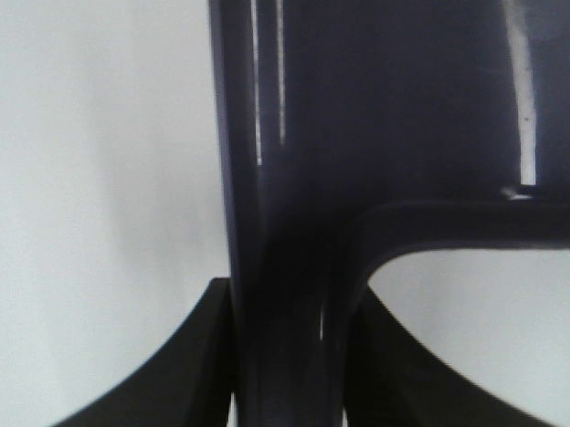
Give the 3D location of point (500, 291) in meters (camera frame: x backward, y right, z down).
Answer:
(-0.184, 0.086, 0.031)

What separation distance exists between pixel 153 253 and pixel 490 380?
149mm

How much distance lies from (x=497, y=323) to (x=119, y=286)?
0.514 feet

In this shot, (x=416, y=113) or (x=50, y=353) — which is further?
(x=50, y=353)

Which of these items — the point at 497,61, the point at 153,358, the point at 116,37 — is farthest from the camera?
the point at 116,37

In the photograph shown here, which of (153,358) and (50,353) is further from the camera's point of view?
(50,353)

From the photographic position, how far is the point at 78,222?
0.185 metres

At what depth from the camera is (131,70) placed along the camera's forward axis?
0.169 metres

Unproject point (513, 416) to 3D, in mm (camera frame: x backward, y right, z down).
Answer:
(-64, 31, 28)

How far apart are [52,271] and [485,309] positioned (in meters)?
0.179

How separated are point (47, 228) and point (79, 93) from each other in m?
0.057

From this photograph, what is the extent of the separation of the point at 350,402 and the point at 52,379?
15.7 centimetres

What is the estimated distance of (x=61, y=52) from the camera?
6.62 inches

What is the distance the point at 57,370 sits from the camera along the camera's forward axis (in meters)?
0.202

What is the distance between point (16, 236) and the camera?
18.8cm

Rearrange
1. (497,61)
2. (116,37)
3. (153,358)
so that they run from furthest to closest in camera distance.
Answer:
(116,37), (497,61), (153,358)

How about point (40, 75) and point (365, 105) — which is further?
point (40, 75)

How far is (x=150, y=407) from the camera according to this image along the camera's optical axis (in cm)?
6.7

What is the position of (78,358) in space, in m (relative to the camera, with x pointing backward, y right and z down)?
(-0.200, -0.090, 0.063)

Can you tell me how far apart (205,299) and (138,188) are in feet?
0.300

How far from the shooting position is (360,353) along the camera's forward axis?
92 mm

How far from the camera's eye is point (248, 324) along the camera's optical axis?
0.419 ft

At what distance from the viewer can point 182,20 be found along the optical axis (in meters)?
0.163
